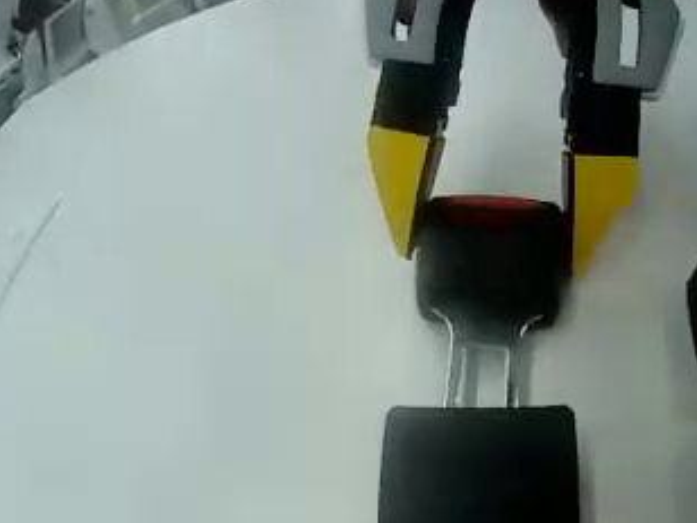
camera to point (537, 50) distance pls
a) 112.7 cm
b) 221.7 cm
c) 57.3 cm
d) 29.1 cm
d
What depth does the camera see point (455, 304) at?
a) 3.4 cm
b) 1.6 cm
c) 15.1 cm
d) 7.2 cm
c
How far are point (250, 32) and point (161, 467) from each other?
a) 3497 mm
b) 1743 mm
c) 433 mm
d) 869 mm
c
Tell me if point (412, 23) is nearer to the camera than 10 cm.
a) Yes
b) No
b
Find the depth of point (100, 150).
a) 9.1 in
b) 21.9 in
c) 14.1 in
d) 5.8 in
c
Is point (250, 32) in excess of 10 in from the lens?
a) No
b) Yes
b
